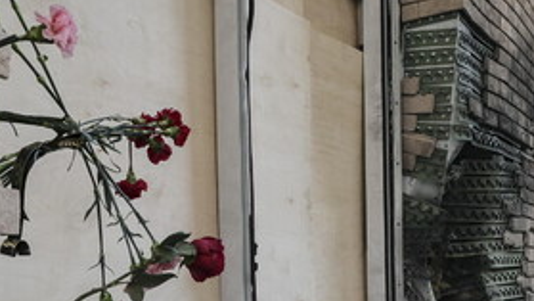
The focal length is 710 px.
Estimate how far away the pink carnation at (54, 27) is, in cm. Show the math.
Endpoints: (61, 5), (61, 54)
Real size ≈ 9.3 cm
Size in pixels = 54 - 5 = 49 px
Distance = focal length * real size / size in pixels = 710 * 9.3 / 49 = 134.8 cm
